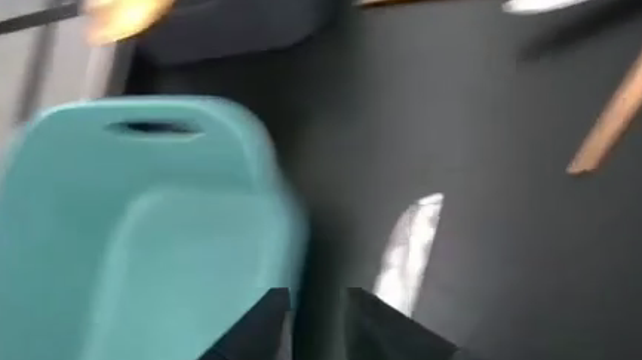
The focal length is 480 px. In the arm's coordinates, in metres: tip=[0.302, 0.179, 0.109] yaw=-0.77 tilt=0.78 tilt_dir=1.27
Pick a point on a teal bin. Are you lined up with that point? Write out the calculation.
Teal bin: pixel (140, 242)
Spot straight below the gripper: (402, 349)
Offset right in the picture ≈ -0.137 m
Offset up in the picture ≈ 0.062 m
Picture right, in the arm's axes = (cos(yaw), sin(yaw)) = (cos(-0.77), sin(-0.77)) = (0.718, -0.696)
Picture up, in the arm's axes = (-sin(yaw), cos(yaw)) = (0.696, 0.718)
Move = offset right × picture right + offset up × picture up = -0.137 × (0.718, -0.696) + 0.062 × (0.696, 0.718) = (-0.055, 0.140) m
Goal = tip + move = (0.302, 0.179) + (-0.055, 0.140) = (0.247, 0.319) m
Distance to move = √((-0.055)² + 0.140²) = 0.150 m
Lined up (within 0.02 m)? 0.150 ≥ 0.02, so no
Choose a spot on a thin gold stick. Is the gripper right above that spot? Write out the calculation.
Thin gold stick: pixel (598, 147)
Spot straight below the gripper: (402, 349)
Offset right in the picture ≈ 0.087 m
Offset up in the picture ≈ 0.077 m
Picture right, in the arm's axes = (cos(yaw), sin(yaw)) = (cos(-0.77), sin(-0.77)) = (0.718, -0.696)
Picture up, in the arm's axes = (-sin(yaw), cos(yaw)) = (0.696, 0.718)
Move = offset right × picture right + offset up × picture up = 0.087 × (0.718, -0.696) + 0.077 × (0.696, 0.718) = (0.116, -0.005) m
Goal = tip + move = (0.302, 0.179) + (0.116, -0.005) = (0.418, 0.174) m
Distance to move = √(0.116² + (-0.005)²) = 0.116 m
Lined up (within 0.02 m)? 0.116 ≥ 0.02, so no
